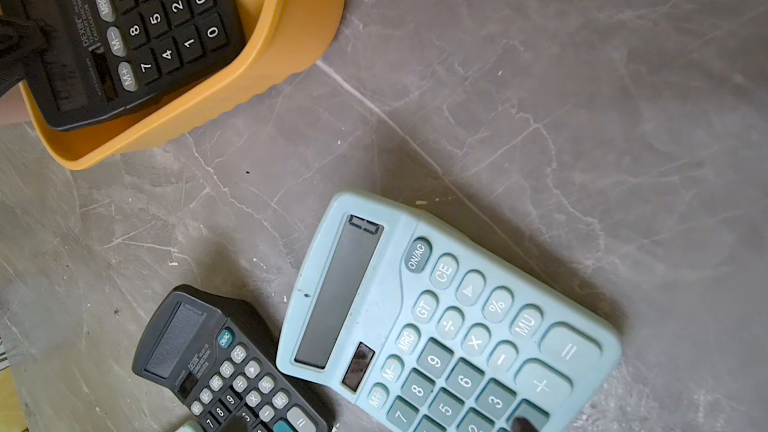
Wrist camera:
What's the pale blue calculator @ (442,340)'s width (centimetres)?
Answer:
about 14.8 centimetres
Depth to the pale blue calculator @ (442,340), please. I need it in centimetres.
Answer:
about 19.8 centimetres
